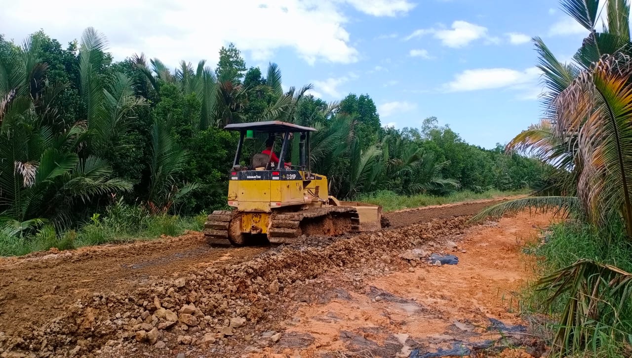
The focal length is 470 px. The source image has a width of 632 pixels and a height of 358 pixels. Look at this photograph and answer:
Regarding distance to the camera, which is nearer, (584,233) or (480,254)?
(584,233)

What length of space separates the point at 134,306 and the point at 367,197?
18.2 metres

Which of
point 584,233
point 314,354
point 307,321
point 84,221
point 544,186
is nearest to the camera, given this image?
point 314,354

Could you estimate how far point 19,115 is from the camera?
35.6 feet

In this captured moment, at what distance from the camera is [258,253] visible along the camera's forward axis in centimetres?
879

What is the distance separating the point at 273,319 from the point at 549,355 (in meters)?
2.87

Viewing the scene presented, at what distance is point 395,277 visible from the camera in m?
7.85

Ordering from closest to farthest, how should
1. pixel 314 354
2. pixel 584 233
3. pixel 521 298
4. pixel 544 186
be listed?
pixel 314 354, pixel 521 298, pixel 584 233, pixel 544 186

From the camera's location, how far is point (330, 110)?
21.8 meters

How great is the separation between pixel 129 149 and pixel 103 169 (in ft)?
4.04

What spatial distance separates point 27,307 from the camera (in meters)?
4.89

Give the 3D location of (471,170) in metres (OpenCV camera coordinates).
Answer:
(11.39, -0.65, 34.62)

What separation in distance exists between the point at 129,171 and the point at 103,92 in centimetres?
225

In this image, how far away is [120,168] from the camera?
1278 cm

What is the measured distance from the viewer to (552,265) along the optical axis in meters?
7.53

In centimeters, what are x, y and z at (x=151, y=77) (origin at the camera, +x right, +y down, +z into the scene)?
(-563, -347, 1623)

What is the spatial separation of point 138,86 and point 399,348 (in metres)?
14.6

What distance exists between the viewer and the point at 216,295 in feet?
18.9

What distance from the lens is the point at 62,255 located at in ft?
27.7

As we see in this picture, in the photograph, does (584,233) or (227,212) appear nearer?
(584,233)

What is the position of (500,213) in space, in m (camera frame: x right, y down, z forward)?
(2.89, 0.53, 7.43)

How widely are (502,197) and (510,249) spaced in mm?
23093

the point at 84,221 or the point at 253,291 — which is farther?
the point at 84,221
